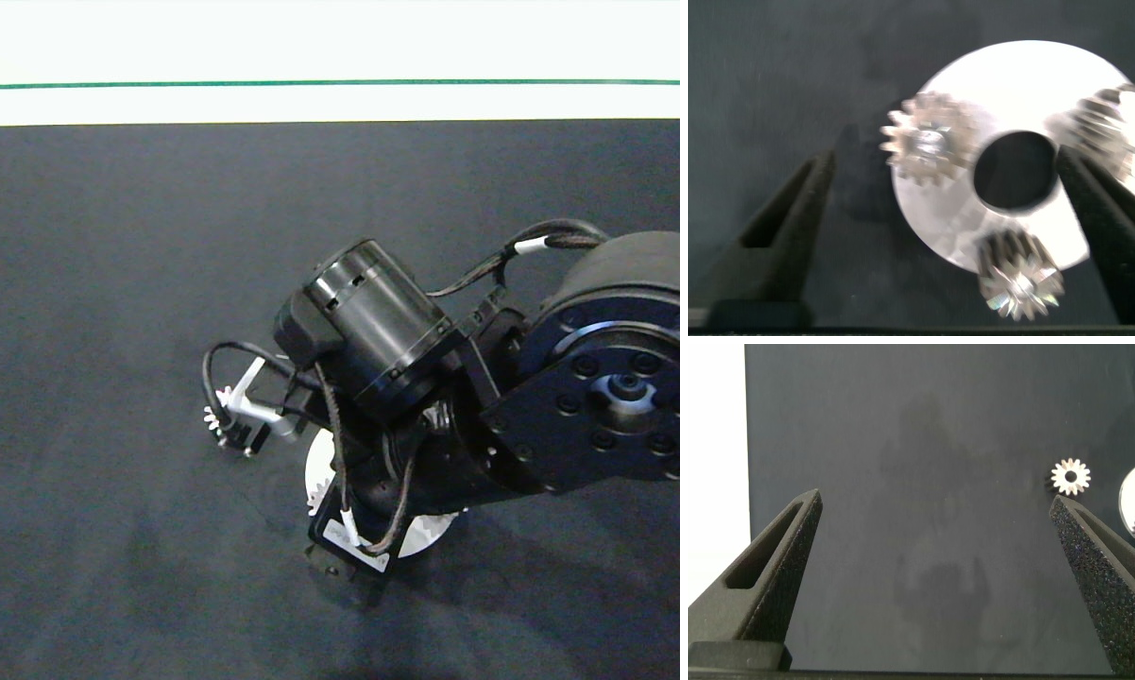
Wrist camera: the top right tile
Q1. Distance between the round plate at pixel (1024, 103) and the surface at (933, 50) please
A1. 53 mm

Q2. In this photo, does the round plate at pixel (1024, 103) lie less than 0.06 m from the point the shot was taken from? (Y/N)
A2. N

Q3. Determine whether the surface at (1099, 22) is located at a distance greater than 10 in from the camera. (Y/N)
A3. N

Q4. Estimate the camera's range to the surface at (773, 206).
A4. It's 89 mm away.

